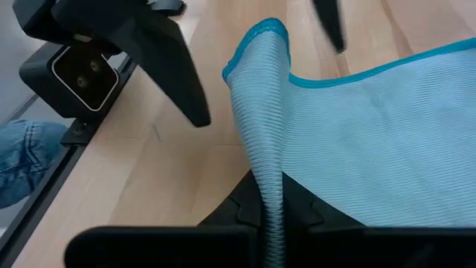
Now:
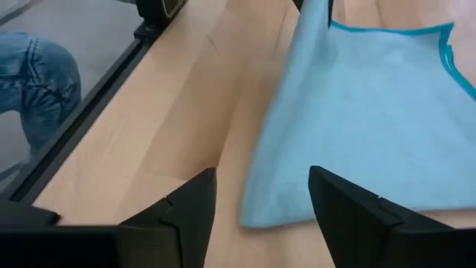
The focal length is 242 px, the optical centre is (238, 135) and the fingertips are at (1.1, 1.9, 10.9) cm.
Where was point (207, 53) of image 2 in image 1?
[152, 142]
